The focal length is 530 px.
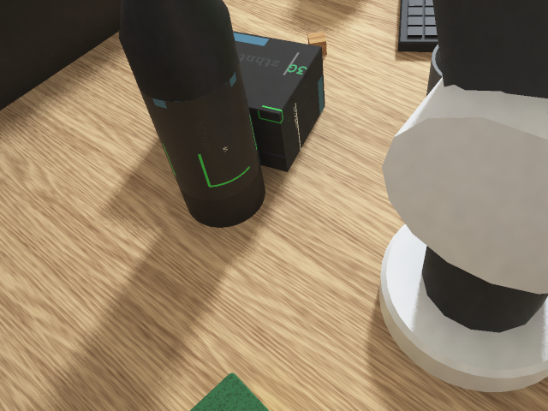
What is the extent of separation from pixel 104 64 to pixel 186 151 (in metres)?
0.318

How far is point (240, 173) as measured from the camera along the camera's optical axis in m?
0.438

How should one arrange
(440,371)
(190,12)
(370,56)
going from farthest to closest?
(370,56), (440,371), (190,12)

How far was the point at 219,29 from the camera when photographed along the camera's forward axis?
13.56 inches

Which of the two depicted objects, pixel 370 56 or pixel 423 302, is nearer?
pixel 423 302

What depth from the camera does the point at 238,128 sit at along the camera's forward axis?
407 millimetres

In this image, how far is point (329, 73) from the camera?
596mm

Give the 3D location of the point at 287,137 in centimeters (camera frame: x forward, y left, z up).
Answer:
(48.6, -1.2, 6.2)

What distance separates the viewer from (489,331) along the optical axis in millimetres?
359

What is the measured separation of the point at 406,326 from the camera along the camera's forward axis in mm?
369

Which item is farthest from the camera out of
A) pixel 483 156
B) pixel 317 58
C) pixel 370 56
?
pixel 370 56

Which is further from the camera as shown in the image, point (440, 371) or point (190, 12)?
point (440, 371)

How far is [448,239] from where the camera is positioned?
276 millimetres

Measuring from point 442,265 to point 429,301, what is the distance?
0.050m

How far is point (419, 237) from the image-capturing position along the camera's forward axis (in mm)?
290

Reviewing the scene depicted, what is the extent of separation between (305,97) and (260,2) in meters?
0.262

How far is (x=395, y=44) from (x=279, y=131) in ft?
0.757

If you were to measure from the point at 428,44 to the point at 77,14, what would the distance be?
1.360 feet

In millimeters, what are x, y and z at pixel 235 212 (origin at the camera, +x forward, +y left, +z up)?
(469, 34, -6)

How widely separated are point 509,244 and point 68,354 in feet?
1.115

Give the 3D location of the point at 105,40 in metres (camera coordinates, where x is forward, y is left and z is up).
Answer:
(0.688, 0.217, 0.213)

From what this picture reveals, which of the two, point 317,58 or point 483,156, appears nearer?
point 483,156

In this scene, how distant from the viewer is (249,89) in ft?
1.570
